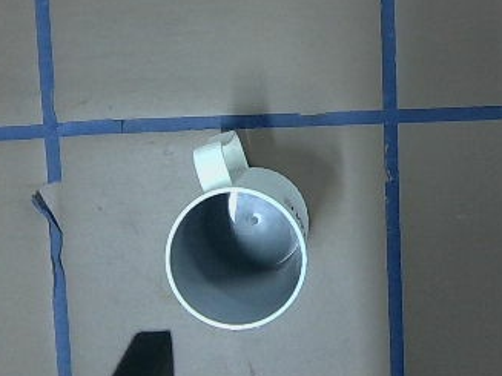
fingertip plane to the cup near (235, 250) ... 34 centimetres.
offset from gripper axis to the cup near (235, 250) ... Left by 8 centimetres, then down by 9 centimetres.
